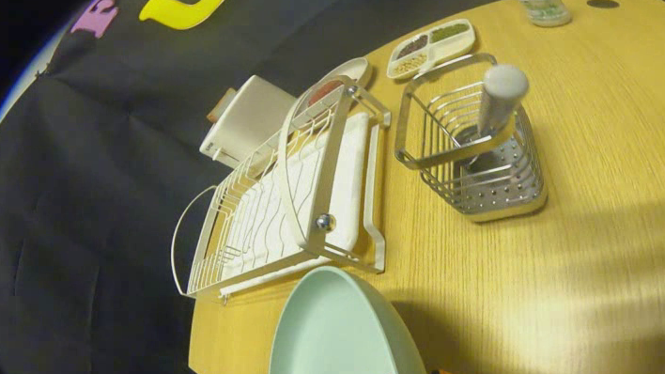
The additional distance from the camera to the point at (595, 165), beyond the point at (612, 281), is 2 inches.
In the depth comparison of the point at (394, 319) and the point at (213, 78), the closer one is the point at (394, 319).
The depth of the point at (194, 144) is 43 inches.
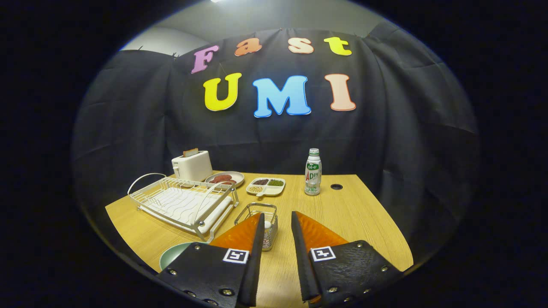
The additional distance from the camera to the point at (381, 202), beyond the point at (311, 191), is 6 inches.
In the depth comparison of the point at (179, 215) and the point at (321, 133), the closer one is the point at (179, 215).
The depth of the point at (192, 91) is 31 inches.
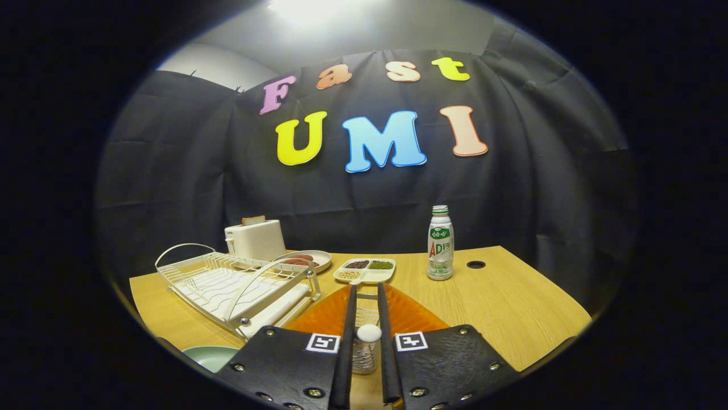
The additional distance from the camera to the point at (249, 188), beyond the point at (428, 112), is 8 inches.
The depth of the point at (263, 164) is 33 inches.
